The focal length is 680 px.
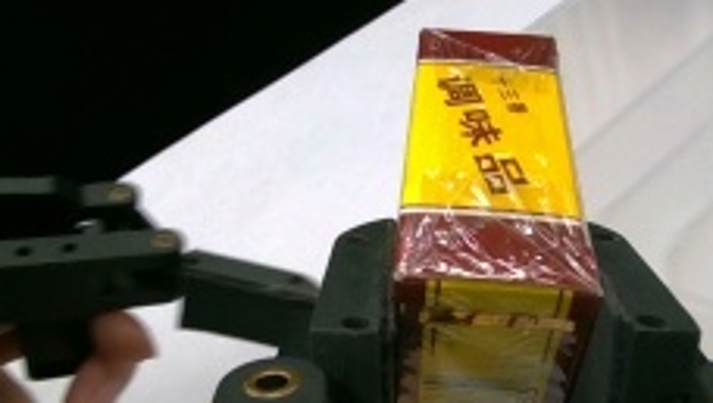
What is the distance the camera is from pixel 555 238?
3.32 inches

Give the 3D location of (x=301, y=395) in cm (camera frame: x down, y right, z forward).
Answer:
(2.0, -0.5, 6.8)

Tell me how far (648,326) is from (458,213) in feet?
0.090

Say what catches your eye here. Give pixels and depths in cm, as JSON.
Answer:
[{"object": "yellow-and-maroon printed cardboard box", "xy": [489, 329], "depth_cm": 8.2}]

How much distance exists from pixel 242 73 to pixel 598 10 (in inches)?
39.64

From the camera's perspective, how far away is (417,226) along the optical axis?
0.283 feet

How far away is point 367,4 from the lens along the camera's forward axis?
4.432 ft

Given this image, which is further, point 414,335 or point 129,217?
point 129,217

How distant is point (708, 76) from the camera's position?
0.256 meters

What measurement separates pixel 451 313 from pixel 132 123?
1.125 metres

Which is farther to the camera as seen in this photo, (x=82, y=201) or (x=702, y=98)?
(x=702, y=98)

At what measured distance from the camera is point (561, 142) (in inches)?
3.92

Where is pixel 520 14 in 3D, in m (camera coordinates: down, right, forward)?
(-0.144, 0.127, 0.524)

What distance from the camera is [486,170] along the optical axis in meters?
0.095

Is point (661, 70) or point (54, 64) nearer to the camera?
point (661, 70)

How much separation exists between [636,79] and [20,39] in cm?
96.2

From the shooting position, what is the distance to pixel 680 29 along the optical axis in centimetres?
26.8

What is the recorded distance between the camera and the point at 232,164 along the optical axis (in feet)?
1.552
